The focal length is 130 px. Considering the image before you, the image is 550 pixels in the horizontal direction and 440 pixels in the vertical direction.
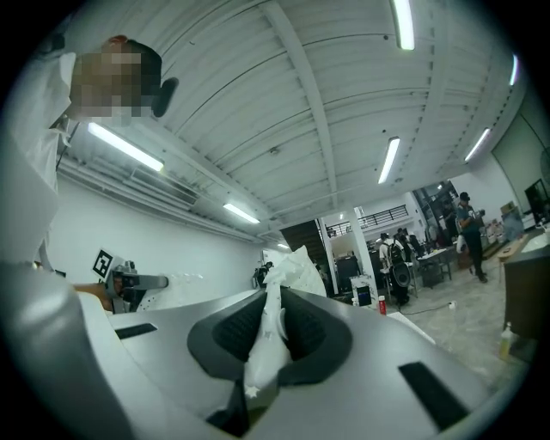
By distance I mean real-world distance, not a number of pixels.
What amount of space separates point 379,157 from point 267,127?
2.232m

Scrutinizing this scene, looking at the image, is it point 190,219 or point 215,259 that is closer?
point 190,219

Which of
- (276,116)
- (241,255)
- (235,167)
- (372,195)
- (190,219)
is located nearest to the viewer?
(276,116)

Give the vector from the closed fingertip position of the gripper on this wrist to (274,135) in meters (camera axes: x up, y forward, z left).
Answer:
(1.201, 1.485, 0.011)

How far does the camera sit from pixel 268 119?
4.483ft

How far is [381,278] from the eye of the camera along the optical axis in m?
2.603

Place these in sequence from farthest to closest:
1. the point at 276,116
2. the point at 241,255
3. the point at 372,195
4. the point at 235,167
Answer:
the point at 241,255 → the point at 372,195 → the point at 235,167 → the point at 276,116

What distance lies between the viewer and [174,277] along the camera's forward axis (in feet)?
7.181

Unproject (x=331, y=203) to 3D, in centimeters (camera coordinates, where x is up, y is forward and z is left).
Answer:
(47.7, 358.7, -159.9)

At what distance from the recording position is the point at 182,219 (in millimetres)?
2626

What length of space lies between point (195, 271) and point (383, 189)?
18.119 feet

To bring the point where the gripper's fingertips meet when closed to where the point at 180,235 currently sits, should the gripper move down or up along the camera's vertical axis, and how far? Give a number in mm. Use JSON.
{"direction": "down", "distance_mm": 317}

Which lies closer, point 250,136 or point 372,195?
point 250,136

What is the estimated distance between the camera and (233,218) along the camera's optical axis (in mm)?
3601

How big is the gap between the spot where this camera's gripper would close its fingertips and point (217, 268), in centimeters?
382.6

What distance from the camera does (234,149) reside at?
172.1 centimetres

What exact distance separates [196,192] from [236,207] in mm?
843

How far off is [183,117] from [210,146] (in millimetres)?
534

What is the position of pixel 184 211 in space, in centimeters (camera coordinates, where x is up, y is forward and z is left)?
(16.6, 240.7, 191.9)

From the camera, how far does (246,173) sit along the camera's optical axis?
2.199m

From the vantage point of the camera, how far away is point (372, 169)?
2.371 m

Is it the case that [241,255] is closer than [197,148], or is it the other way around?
[197,148]

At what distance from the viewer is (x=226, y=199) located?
2.803 m

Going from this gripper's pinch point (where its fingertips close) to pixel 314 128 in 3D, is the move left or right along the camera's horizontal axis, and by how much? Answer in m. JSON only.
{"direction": "right", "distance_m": 0.540}

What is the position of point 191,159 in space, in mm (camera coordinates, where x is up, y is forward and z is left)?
(825, 1505, 1156)

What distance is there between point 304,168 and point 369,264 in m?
2.746

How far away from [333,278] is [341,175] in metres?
2.709
